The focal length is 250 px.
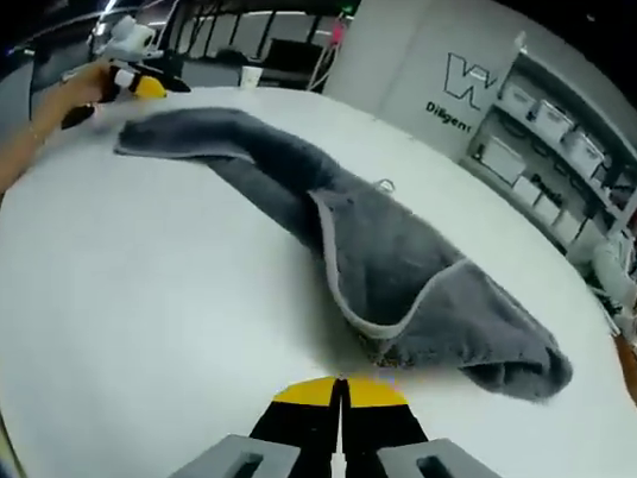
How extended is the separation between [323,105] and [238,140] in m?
0.678

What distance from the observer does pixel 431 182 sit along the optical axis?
503 mm

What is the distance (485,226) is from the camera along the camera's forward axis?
0.432m

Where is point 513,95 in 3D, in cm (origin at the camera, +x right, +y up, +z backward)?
(152.0, 121.4, -131.2)

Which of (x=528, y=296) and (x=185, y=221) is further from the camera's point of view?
(x=528, y=296)

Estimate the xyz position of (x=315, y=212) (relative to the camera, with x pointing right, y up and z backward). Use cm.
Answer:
(-0.3, 2.6, -24.8)

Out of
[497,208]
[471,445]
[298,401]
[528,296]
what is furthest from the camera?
[497,208]

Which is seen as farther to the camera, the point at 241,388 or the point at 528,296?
the point at 528,296

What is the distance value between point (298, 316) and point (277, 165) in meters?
0.199

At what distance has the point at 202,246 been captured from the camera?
0.182m

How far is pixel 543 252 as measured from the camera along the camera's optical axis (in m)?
0.519

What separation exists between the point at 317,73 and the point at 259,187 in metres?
2.797

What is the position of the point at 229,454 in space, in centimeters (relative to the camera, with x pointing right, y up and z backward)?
(-2.8, -6.3, -5.1)

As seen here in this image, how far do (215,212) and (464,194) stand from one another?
0.563 meters

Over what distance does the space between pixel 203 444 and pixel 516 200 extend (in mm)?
2308

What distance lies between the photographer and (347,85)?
7.814 feet

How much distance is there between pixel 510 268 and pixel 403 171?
0.279m

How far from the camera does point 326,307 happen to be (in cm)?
17.3

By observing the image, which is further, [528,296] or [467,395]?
[528,296]

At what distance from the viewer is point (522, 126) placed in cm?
164.9

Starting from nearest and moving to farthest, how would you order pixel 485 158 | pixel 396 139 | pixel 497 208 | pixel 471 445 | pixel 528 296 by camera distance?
1. pixel 471 445
2. pixel 528 296
3. pixel 497 208
4. pixel 396 139
5. pixel 485 158

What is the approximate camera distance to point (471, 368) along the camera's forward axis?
0.530 ft

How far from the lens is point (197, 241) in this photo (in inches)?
7.22
